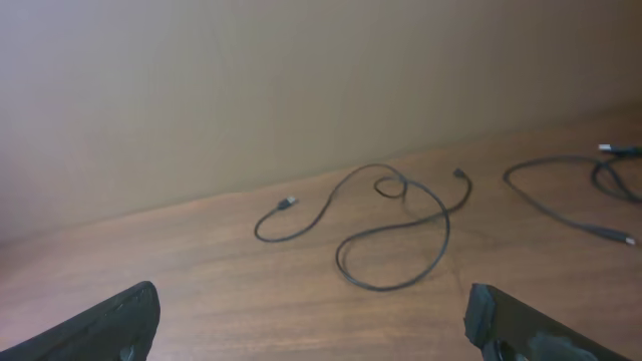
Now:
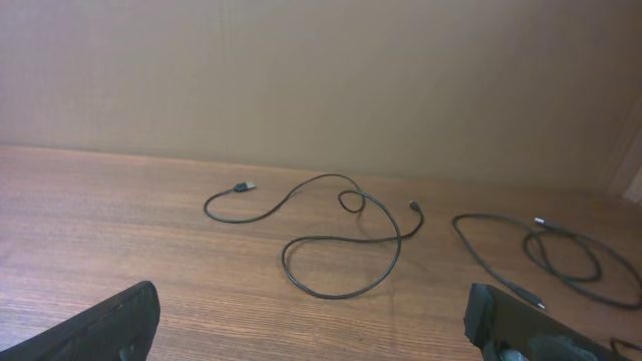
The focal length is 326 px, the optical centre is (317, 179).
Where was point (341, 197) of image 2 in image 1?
[378, 186]
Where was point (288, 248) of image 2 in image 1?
[340, 250]
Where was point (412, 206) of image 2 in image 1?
[457, 173]
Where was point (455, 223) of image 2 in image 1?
[507, 178]
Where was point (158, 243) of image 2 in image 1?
[222, 277]
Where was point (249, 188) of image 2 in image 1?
[291, 202]
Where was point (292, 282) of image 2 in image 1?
[352, 282]
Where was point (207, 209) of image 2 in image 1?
[257, 233]
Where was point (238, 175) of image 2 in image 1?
[279, 194]
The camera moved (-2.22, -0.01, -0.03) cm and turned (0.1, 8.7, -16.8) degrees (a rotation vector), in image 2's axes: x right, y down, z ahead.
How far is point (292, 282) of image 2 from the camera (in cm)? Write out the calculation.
In image 1: (352, 282)
Lens distortion: small
Without the rotation = (352, 282) rotated by (-0.1, -8.7, 16.8) degrees = (272, 281)
Parallax in x = 272 - 292 = -20 px
Pixels from centre = 272 - 317 = -45 px
Depth = (focal length × move right - pixels from centre × move ahead) / parallax = (326 × (-2.22) - (-45) × (-0.03)) / (-20) = (-723.72 - 1.35) / (-20) = -725.07 / (-20) = 36.3 cm
